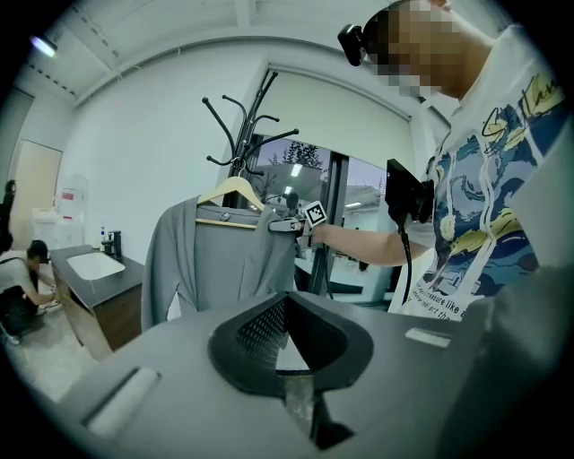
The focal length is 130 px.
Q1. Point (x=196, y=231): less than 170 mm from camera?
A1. no

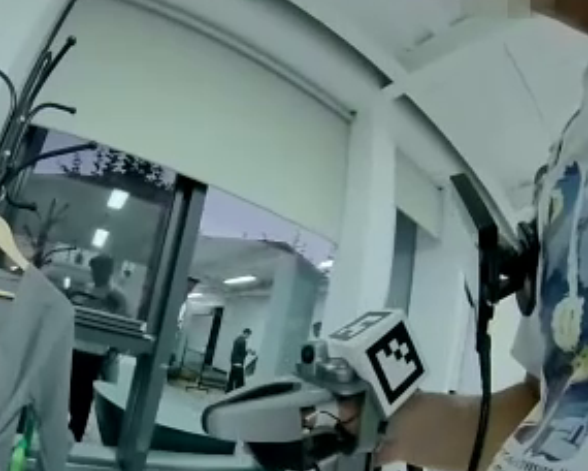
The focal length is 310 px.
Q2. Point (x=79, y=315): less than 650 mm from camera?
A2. no

